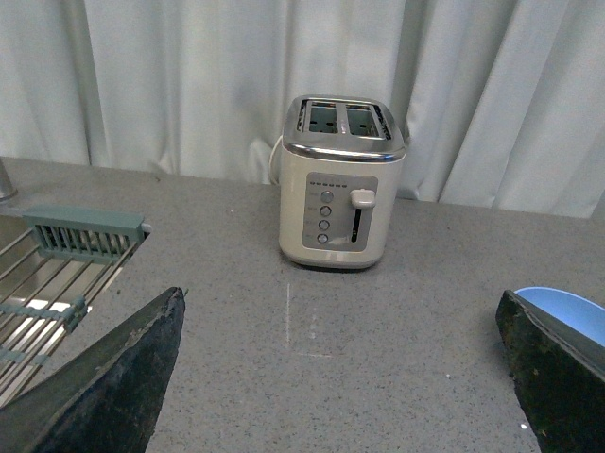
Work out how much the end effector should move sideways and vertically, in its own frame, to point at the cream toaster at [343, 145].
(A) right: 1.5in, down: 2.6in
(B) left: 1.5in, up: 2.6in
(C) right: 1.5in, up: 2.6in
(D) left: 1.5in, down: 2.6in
(A) right: 1.5in, down: 2.6in
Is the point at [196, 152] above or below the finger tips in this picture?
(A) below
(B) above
(B) above
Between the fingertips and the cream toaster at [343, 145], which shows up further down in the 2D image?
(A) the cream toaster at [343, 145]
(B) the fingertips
(B) the fingertips
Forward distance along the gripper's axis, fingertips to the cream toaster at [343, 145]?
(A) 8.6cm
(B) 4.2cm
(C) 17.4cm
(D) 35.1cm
(D) 35.1cm
